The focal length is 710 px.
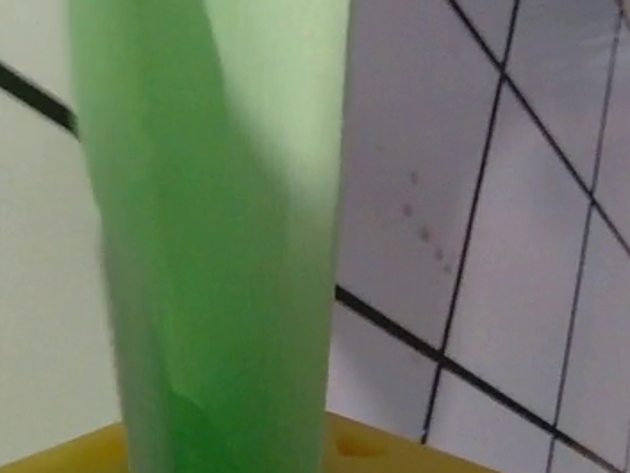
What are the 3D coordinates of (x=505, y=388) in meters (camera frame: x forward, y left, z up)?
(0.255, -0.064, -0.051)

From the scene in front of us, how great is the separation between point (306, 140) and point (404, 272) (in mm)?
137

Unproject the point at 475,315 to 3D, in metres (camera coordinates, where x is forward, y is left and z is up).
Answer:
(0.235, -0.050, -0.025)

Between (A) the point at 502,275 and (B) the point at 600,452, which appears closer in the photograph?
(A) the point at 502,275

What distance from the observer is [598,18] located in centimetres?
32.5

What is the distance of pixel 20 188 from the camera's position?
0.107 m

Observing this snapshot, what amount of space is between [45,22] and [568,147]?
0.239 meters

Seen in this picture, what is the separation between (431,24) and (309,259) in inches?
6.16

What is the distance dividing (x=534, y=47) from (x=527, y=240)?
0.233ft

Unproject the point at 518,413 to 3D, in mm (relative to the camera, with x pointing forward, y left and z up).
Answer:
(264, -70, -62)

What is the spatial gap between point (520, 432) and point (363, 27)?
16.0 cm

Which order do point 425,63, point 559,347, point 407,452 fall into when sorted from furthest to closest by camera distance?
point 559,347
point 425,63
point 407,452

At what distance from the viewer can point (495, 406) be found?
249 millimetres

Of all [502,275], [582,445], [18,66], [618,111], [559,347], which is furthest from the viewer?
[618,111]

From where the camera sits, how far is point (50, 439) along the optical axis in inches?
4.46

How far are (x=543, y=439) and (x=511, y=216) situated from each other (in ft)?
0.293

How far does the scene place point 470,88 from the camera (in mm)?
228

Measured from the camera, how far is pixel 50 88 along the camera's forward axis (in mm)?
110

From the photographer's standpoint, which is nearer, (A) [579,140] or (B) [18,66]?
(B) [18,66]

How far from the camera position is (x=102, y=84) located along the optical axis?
115mm

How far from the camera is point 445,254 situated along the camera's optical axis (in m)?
0.218

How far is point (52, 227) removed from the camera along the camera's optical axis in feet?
0.366

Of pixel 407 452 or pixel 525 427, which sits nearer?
pixel 407 452
